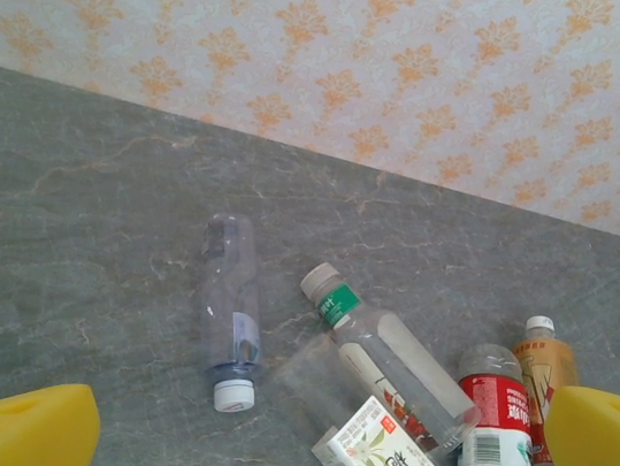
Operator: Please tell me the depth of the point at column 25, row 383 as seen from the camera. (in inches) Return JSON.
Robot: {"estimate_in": 13.6}
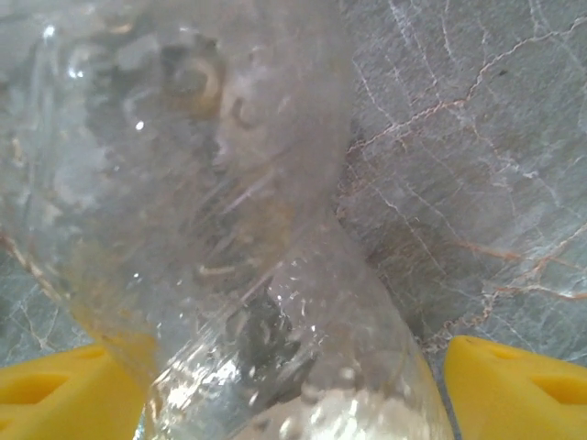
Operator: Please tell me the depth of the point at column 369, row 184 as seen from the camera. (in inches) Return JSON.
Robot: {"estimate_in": 4.2}
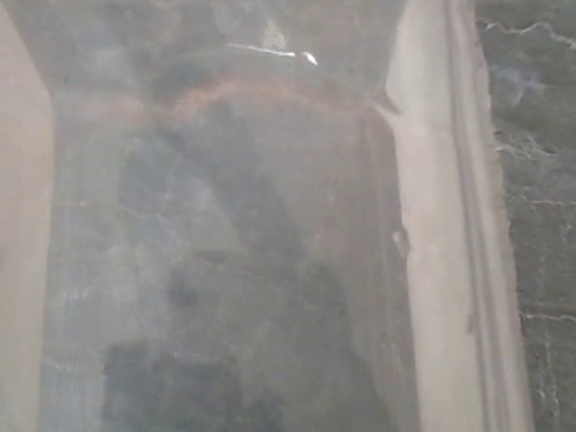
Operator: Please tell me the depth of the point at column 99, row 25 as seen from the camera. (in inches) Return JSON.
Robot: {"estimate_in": 7.5}
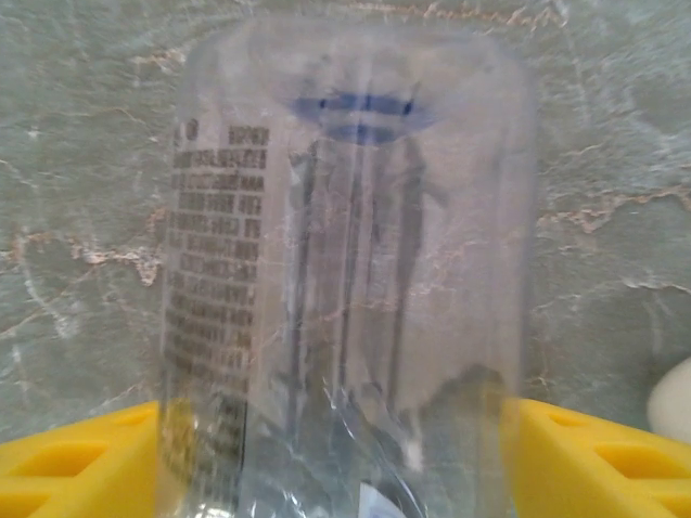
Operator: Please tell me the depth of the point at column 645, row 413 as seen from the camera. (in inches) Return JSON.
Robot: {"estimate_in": 3.8}
